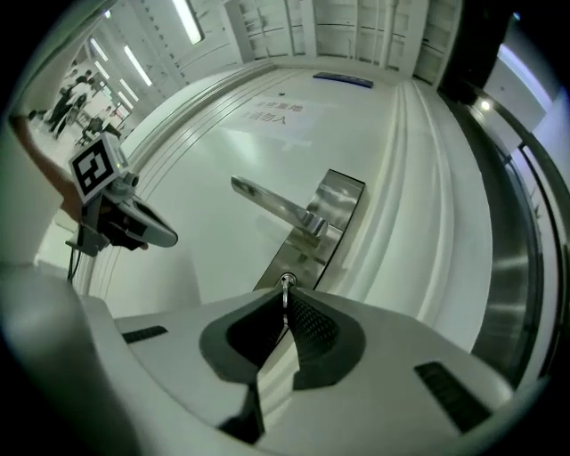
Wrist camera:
Quick check: how far is the point at x=270, y=150 from the lever seen at x=272, y=203?
A. 187 millimeters
B. 89 millimeters
C. 829 millimeters
D. 394 millimeters
A. 187 millimeters
Relative to the camera, is the point at x=337, y=204 nearer than the lever seen at x=272, y=203?
A. No
B. Yes
A. No
Compute the depth of the point at x=338, y=266 in camera coordinates.
A. 75 millimeters
B. 159 millimeters
C. 36 millimeters
D. 336 millimeters
B. 159 millimeters
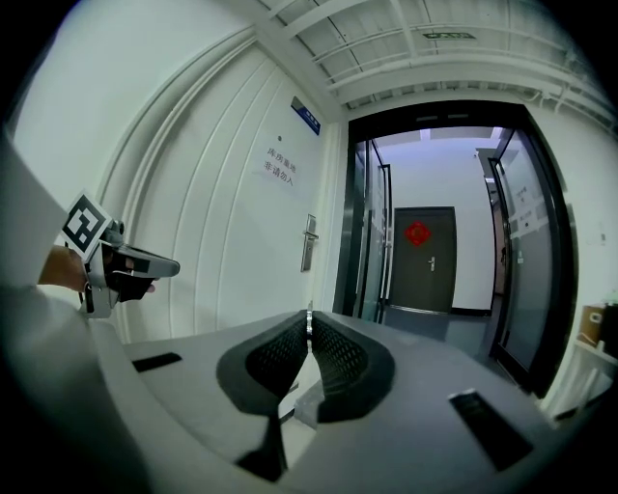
Quick check: how far is the thin silvery key seen at x=310, y=313 from the handle seen at x=307, y=241?
A. 715 millimeters
B. 366 millimeters
C. 188 millimeters
A. 715 millimeters
Relative to the camera, is the point at x=210, y=125 nearer than the thin silvery key seen at x=310, y=313?
A. Yes
B. No
B. No
Compute the depth of the point at x=344, y=323 in camera coordinates.
A. 9 millimeters
B. 39 millimeters
C. 18 millimeters
D. 84 millimeters
D. 84 millimeters
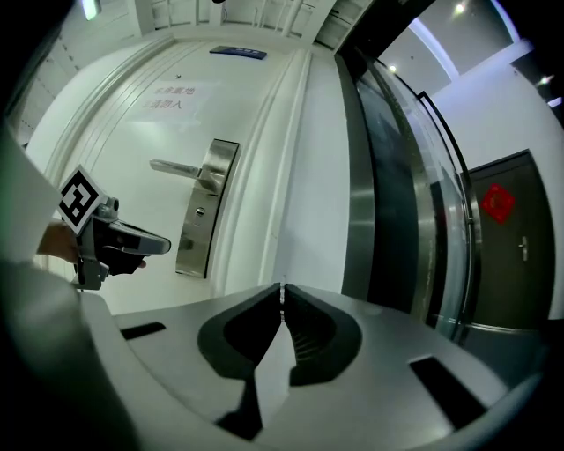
Quick check: how far is the point at x=349, y=207 from the keyhole seen at x=200, y=211?
A. 1057 millimeters
B. 357 millimeters
C. 736 millimeters
D. 513 millimeters
B. 357 millimeters
Relative to the camera, is the point at x=284, y=225 nearer than the point at x=323, y=159?
A. No
B. Yes
B. Yes
Compute the depth of the keyhole seen at x=200, y=211 in camera coordinates.
A. 59 millimeters
B. 122 millimeters
C. 528 millimeters
D. 254 millimeters
D. 254 millimeters
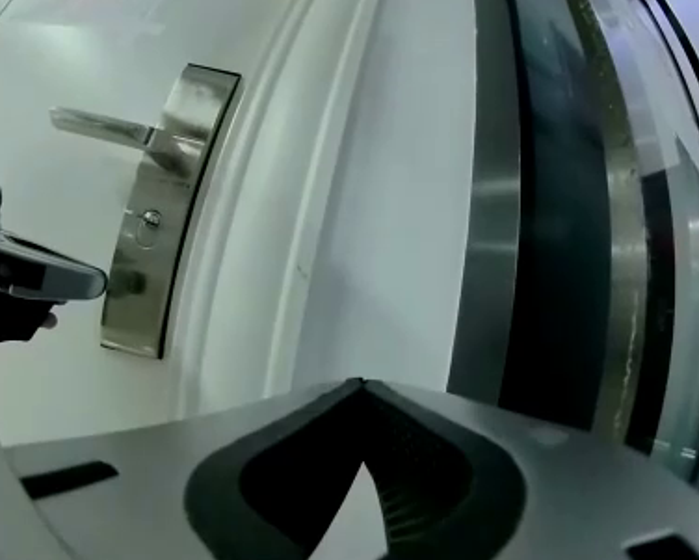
Quick check: how far is the point at x=467, y=170 from the lock plate seen at x=164, y=209?
A. 76 millimeters
B. 356 millimeters
C. 164 millimeters
B. 356 millimeters
Relative to the camera, is the point at x=421, y=380 nearer than the lock plate seen at x=164, y=209?
A. No
B. Yes
A. No
Compute the depth of the point at x=201, y=106 in camera coordinates.
A. 258 millimeters
B. 146 millimeters
A. 258 millimeters
